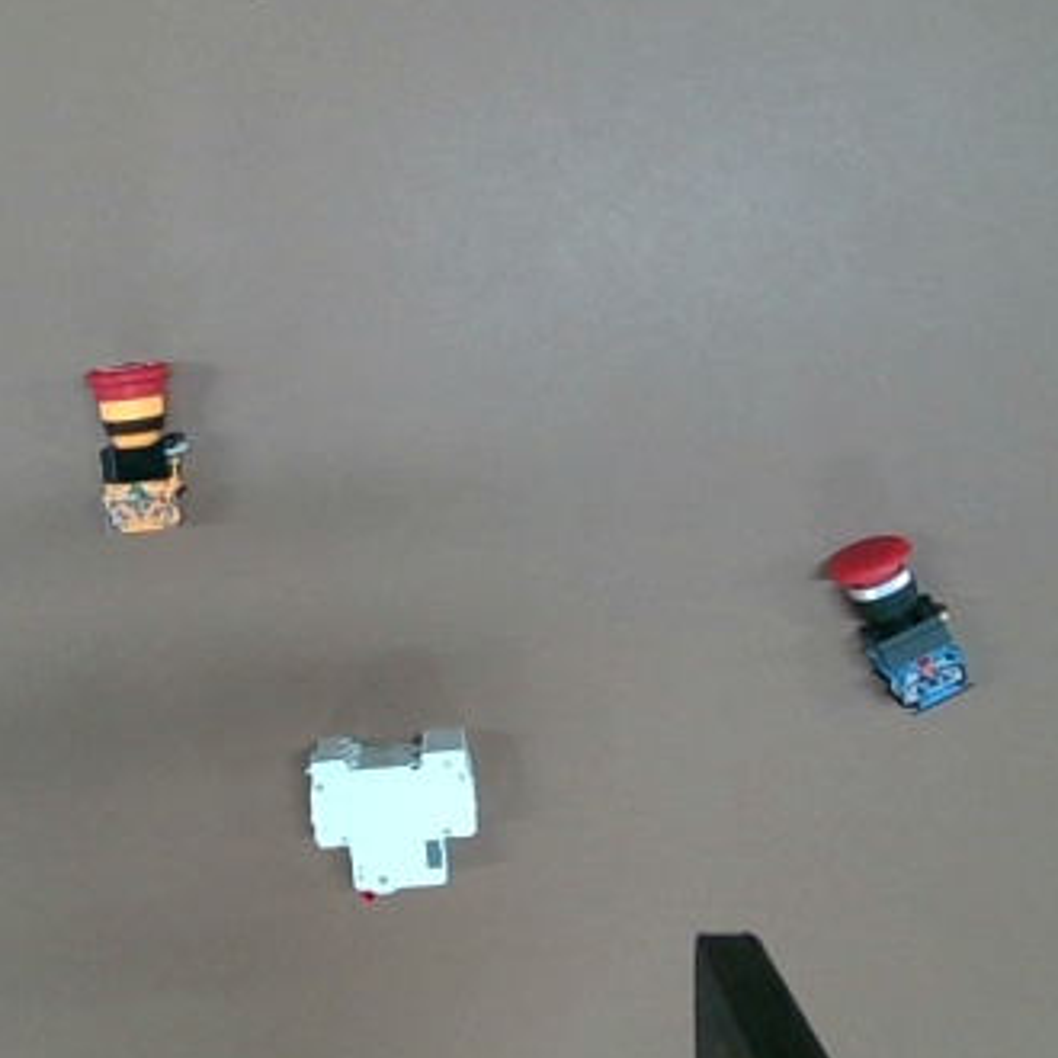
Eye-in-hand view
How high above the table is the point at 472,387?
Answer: 0.0 cm
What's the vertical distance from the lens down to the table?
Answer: 59.2 cm
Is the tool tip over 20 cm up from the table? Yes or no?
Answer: Yes
